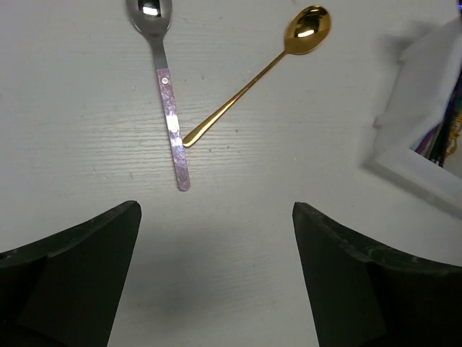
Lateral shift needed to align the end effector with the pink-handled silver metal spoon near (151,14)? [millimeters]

62 millimeters left, roughly.

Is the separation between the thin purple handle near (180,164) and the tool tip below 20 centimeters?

Yep.

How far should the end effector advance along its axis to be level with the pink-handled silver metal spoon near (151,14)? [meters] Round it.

That'd be 0.19 meters.

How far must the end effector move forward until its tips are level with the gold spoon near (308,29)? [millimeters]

Estimated 221 millimeters.

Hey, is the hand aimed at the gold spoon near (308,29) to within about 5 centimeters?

Nope.

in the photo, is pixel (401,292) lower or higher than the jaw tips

In the photo, pixel (401,292) appears lower than the jaw tips.

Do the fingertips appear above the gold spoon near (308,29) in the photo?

Nope.

